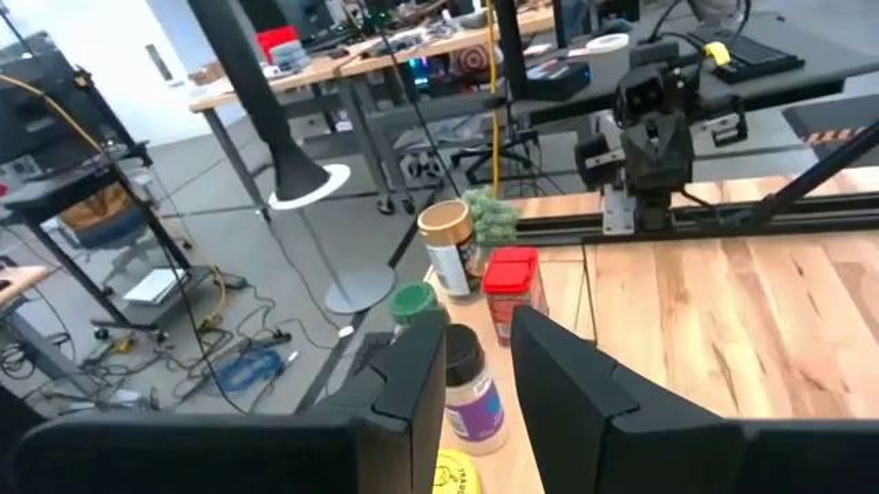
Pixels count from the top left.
**Question:** If both were identical tools, which would look smaller to this wrist camera, the yellow lid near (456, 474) or the green-lidded jar?
**Answer:** the green-lidded jar

**Question:** Towing the green-lidded jar and the yellow lid away from the lens together, is the yellow lid the trailing one?
**Answer:** yes

